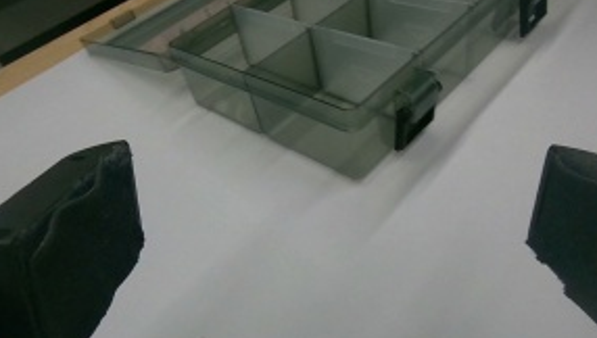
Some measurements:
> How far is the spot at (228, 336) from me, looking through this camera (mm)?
~163 mm
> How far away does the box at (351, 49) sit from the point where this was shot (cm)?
~22.2 cm
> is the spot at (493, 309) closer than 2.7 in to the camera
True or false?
False
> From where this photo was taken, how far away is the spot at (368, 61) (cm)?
~21.9 cm
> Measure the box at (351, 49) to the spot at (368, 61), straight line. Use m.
~0.010 m
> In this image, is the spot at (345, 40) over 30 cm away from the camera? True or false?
False
